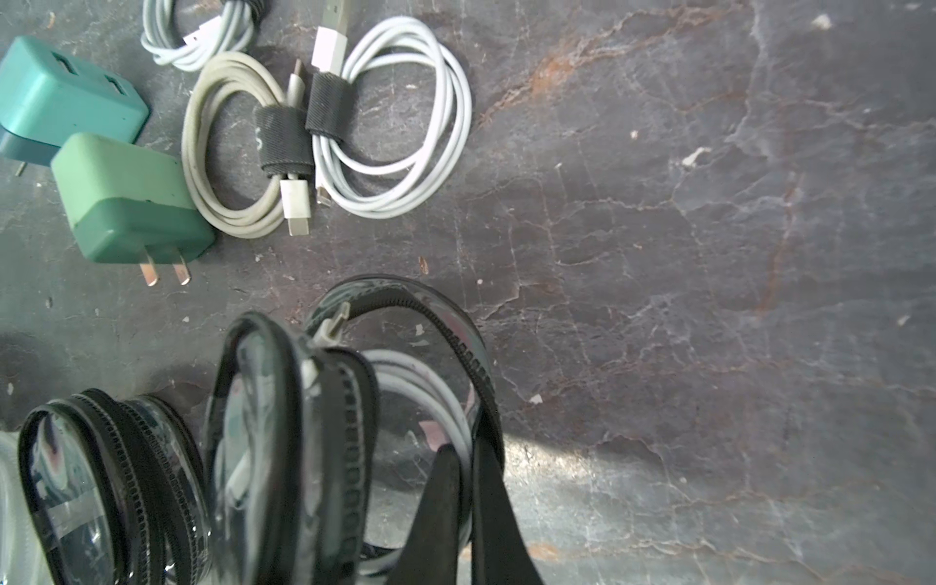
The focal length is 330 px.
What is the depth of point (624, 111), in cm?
11.3
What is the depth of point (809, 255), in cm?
10.1
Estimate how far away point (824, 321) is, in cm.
10.1
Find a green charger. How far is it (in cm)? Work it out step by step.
Location: (134, 218)
Edge pixels: (106, 263), (153, 151)
Size in pixels = √((153 - 106)² + (263 - 151)²) = 121 px
Physical size ≈ 5.2 cm
Depth = focal length · physical size / size in pixels = 330 · 5.2 / 121 = 14.2 cm
